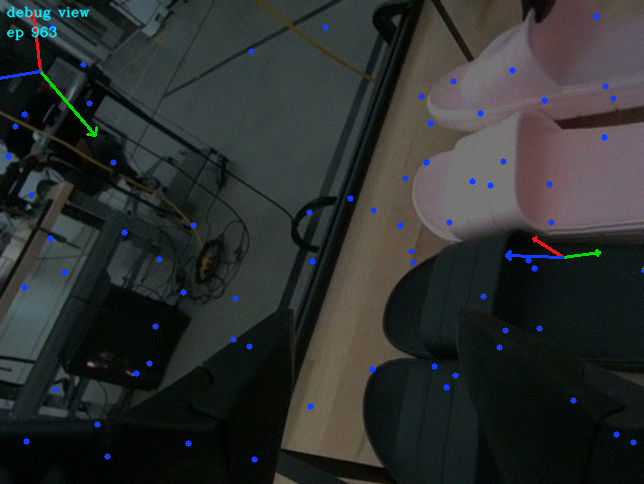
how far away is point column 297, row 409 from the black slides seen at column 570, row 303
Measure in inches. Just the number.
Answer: 13
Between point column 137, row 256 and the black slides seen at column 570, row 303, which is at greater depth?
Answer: point column 137, row 256
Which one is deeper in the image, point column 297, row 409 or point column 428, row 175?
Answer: point column 297, row 409
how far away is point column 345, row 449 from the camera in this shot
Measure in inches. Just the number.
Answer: 17
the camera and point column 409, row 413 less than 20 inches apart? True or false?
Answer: true
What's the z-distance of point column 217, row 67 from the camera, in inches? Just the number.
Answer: 159
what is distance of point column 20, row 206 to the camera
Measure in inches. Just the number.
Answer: 96
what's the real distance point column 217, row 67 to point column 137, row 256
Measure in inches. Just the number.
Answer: 84
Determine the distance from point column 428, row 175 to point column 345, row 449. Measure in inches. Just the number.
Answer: 11
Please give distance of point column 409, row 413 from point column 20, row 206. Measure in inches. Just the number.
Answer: 109
